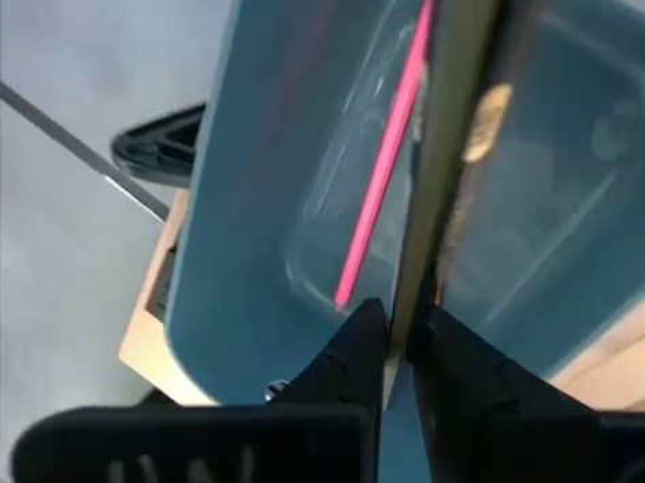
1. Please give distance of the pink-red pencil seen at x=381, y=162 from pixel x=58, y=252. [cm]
It's about 208.8 cm.
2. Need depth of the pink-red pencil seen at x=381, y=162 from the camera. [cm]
Close to 19.9 cm.
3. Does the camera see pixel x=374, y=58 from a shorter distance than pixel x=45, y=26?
Yes
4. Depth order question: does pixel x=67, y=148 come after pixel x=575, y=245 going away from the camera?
Yes
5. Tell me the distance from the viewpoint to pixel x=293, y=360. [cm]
23.0 cm, roughly.
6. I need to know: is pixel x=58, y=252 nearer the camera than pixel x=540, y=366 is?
No
